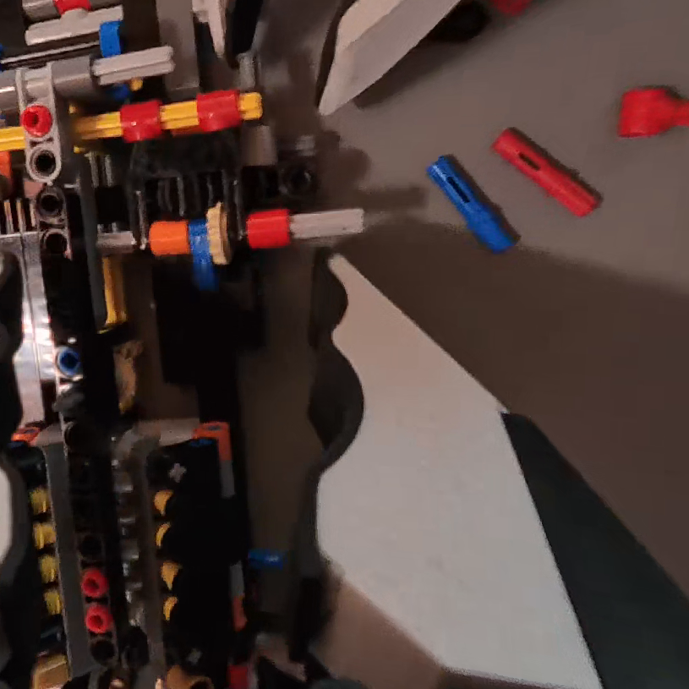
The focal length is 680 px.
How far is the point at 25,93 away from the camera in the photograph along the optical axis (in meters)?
0.123

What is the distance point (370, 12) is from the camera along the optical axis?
11.6 cm

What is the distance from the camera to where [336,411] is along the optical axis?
0.347 ft

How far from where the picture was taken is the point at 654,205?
0.527 ft

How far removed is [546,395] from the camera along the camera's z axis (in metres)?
0.167
